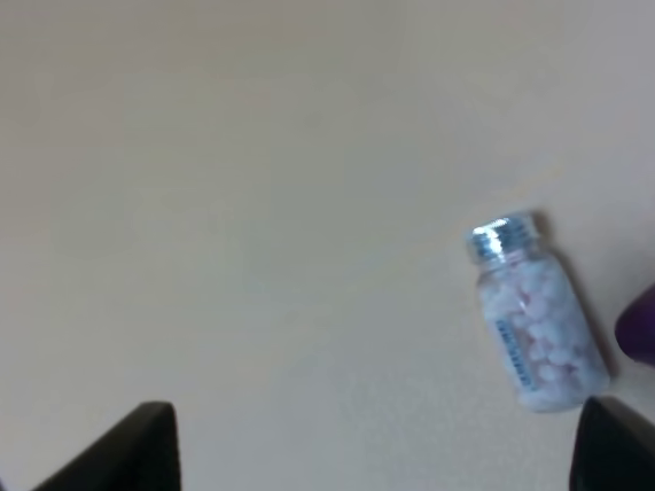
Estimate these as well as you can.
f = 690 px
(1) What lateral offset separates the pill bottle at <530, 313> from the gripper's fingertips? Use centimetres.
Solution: 7.2 centimetres right
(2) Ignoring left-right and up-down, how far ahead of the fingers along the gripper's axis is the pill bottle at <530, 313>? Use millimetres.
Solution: approximately 158 millimetres
